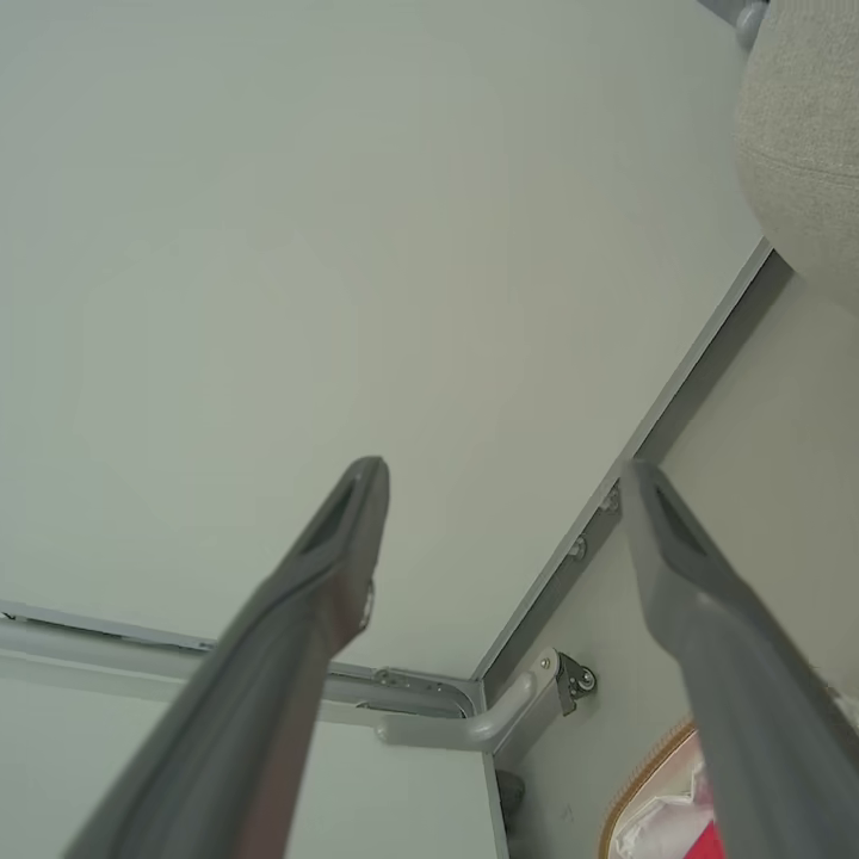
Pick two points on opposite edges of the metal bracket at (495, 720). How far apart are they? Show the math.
Actual size ≈ 25.9 cm
Opposite edges: (430, 747), (596, 680)
Size in the image = √((596 − 430)² + (747 − 680)²) = 179 px
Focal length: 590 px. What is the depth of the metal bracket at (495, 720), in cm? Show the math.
Depth = focal length × actual size ÷ size in the image = 590 × 25.9 ÷ 179 = 85.4 cm
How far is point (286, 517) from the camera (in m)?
0.759
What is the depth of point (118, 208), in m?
0.545
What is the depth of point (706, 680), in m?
0.074
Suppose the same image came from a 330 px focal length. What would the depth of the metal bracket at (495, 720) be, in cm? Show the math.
Depth = focal length × actual size ÷ size in the image = 330 × 25.9 ÷ 179 = 47.7 cm
